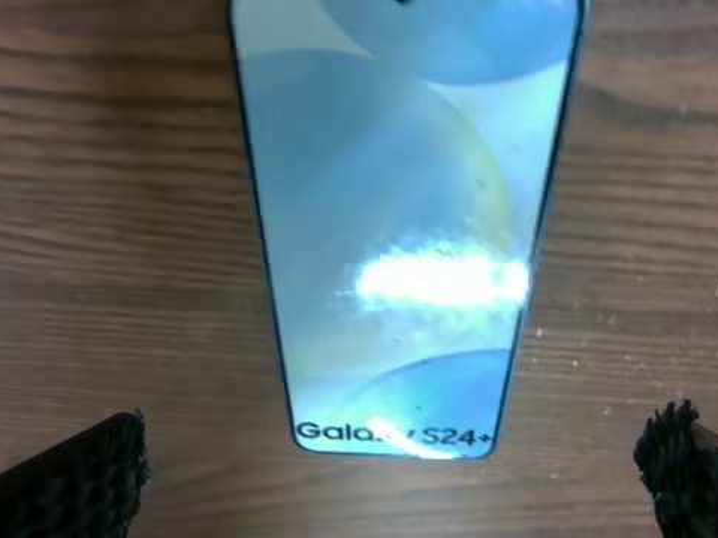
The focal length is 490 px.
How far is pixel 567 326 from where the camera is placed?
0.152 metres

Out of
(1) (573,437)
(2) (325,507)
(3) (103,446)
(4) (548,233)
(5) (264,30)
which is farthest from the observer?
(2) (325,507)

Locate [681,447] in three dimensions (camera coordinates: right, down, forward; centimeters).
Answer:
(5.9, 3.3, 8.6)

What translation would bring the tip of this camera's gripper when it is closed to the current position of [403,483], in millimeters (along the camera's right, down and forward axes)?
(15, 57, 110)

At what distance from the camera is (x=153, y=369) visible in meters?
0.178

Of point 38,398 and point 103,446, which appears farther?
point 38,398

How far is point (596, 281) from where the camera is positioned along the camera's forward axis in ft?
0.465

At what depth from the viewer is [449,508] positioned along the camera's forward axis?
0.214 metres

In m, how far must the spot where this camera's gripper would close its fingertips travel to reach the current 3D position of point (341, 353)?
0.058

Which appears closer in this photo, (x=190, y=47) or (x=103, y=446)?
(x=103, y=446)

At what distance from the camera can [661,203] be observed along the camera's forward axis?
0.415 ft

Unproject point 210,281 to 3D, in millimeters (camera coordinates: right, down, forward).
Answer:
(-46, 4, 153)

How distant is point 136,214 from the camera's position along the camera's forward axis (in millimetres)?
141

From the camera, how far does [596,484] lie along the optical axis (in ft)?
0.647

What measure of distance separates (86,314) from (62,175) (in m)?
0.051

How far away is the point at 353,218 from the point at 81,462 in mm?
78

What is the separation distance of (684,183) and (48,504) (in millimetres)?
148

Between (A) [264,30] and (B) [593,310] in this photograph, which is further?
(B) [593,310]

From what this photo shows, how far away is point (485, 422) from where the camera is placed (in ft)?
0.539

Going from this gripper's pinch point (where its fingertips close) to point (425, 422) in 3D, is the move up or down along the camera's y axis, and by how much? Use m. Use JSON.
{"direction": "down", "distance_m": 0.019}

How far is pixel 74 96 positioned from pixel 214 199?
4.1cm

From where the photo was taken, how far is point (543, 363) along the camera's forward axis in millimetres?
162

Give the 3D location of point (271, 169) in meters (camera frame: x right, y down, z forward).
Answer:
(-0.021, -0.024, 0.121)

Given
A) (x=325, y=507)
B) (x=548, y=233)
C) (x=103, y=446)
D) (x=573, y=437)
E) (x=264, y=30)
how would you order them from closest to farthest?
(x=103, y=446), (x=264, y=30), (x=548, y=233), (x=573, y=437), (x=325, y=507)

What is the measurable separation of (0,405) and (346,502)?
146 millimetres

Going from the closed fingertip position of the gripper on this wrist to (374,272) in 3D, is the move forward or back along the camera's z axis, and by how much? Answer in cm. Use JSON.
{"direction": "forward", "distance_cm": 3.8}

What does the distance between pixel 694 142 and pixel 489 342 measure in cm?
7.5
